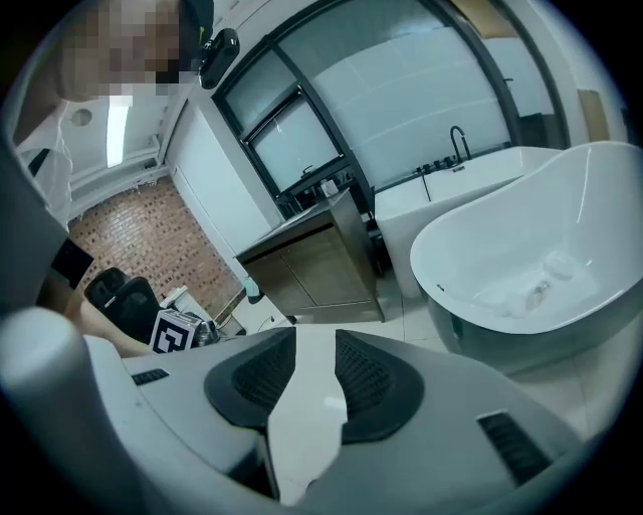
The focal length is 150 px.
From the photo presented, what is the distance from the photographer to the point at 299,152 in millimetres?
1331

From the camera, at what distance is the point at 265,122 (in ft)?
3.924

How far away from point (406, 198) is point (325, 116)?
0.979m

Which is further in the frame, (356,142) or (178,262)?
(178,262)

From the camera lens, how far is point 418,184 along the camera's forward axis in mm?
1029

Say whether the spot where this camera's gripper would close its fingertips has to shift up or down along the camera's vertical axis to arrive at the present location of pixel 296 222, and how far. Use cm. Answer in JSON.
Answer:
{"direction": "up", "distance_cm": 20.3}

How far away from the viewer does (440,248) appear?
1.532ft

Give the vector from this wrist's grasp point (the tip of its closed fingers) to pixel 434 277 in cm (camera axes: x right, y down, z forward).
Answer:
(36.2, 1.2, 29.1)

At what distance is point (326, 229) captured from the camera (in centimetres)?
63.6

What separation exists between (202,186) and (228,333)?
5.854 ft

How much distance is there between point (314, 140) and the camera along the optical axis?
4.009 feet

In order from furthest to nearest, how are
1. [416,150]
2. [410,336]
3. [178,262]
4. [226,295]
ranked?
[226,295], [178,262], [416,150], [410,336]

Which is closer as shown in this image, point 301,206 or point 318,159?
point 318,159

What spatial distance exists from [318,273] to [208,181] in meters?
1.780

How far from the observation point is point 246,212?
153.8cm

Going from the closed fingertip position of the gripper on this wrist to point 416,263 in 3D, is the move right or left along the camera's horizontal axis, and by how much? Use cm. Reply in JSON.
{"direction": "right", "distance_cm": 29.7}

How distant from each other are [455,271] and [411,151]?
1.138 metres

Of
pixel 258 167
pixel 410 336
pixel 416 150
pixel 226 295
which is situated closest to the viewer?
pixel 410 336

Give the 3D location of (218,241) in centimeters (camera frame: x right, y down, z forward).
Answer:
(-149.8, -21.1, 206.0)

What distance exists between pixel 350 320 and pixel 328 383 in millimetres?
429

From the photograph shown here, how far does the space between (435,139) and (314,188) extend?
3.983 feet

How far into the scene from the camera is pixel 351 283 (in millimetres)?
757

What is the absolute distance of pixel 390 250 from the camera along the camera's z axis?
30.89 inches

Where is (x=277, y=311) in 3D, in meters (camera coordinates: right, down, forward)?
(-0.428, 0.588, 1.542)

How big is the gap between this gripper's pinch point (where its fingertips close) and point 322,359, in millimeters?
922

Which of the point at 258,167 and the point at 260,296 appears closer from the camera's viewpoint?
the point at 258,167

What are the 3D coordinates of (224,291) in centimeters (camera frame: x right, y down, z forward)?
(-148.5, 56.0, 217.7)
